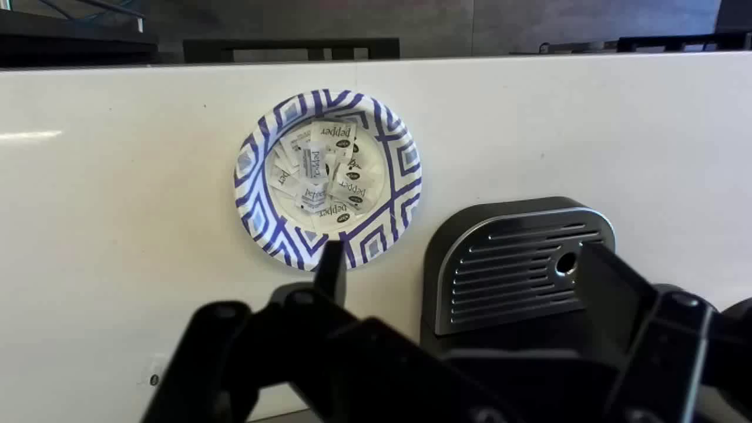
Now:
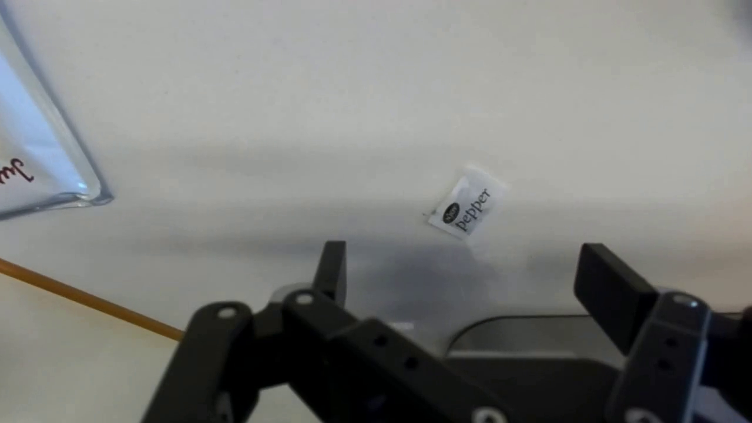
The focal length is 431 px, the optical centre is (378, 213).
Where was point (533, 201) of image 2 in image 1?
hidden
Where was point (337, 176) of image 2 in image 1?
[74, 375]
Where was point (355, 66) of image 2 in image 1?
[67, 323]
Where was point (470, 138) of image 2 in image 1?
[149, 341]
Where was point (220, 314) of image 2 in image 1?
on the gripper
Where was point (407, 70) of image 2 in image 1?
[98, 319]
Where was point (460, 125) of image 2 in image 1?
[140, 337]
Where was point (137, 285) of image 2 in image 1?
out of view
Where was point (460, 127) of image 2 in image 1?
[141, 338]
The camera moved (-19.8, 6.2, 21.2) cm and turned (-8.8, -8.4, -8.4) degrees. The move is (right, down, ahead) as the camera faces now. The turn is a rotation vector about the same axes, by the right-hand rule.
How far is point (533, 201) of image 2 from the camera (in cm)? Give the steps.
Same point in image 1: hidden, so can't triangulate
Depth by eye ≈ 22.8 cm
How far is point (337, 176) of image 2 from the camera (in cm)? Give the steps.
Same point in image 1: (74, 375)
Lens distortion: small
Corrected for the turn = (74, 375) rotated by (8.8, 8.4, 8.4) degrees = (156, 257)
Disparity in x = 156 - 337 = -181 px
Pixels from centre = 156 - 378 = -222 px
Depth = (focal length * move right - pixels from centre * move ahead) / disparity = (431 * (-19.8) - (-222) * 21.2) / (-181) = (-8533.8 - (-4706.4)) / (-181) = -3827.4 / (-181) = 21.1 cm
